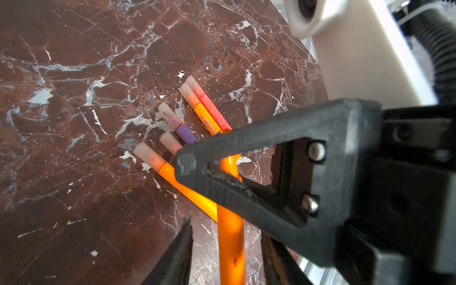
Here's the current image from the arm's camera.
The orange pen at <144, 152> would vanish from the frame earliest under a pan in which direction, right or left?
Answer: Right.
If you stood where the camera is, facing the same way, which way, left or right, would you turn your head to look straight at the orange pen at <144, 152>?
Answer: Left.
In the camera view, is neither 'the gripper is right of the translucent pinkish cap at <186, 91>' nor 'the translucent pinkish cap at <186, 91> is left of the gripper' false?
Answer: Yes.
